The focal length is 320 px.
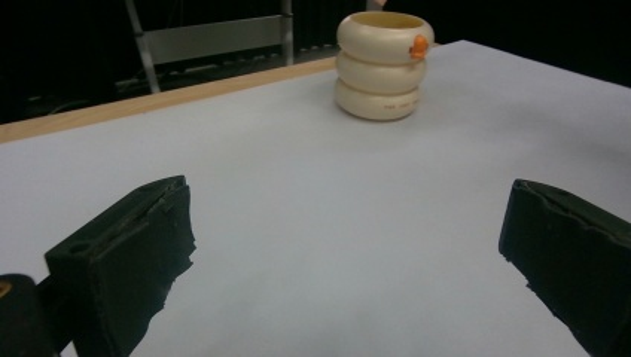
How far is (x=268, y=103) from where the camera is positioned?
402 mm

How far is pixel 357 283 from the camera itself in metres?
0.205

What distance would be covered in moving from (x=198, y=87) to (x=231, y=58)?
1.849 metres

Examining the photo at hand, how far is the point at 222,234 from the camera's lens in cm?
23.4

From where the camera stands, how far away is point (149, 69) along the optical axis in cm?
152.9

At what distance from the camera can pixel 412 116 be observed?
1.262ft

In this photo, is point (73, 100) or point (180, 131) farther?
point (73, 100)

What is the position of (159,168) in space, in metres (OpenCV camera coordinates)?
(-0.142, -0.009, 0.293)

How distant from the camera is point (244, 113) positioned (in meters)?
0.380

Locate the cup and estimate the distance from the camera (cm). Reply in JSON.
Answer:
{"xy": [381, 66], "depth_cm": 33.1}

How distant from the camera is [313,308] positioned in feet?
0.626

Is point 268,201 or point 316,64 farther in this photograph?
point 316,64

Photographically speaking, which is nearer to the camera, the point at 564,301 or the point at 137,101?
the point at 564,301

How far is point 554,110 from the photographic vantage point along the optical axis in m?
0.405

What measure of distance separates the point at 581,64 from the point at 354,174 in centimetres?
64.5

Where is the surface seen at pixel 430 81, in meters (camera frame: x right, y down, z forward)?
(0.168, -0.144, 0.471)

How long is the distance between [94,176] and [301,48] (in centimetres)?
237.4

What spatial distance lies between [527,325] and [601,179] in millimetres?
199
